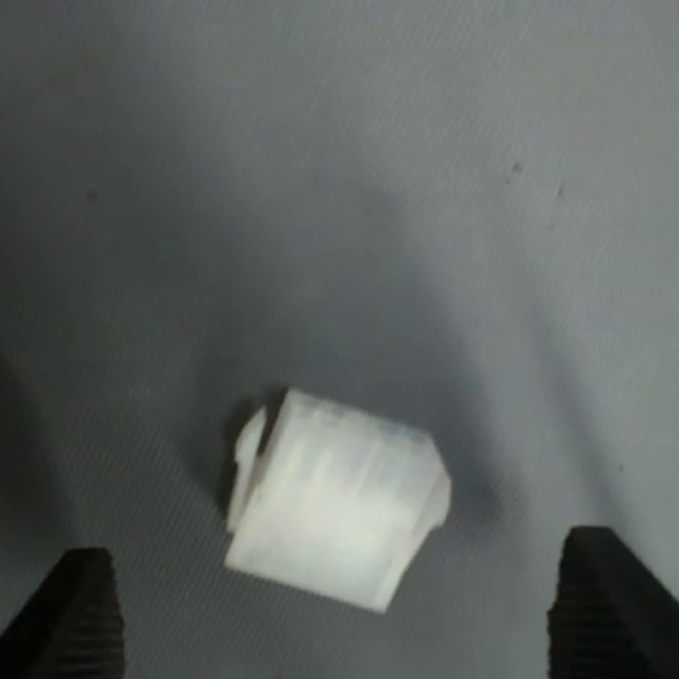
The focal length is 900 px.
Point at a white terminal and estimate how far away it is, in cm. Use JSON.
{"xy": [341, 498], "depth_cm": 12.7}
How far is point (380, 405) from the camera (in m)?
0.131
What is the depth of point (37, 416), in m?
0.130
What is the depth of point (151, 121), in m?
0.118
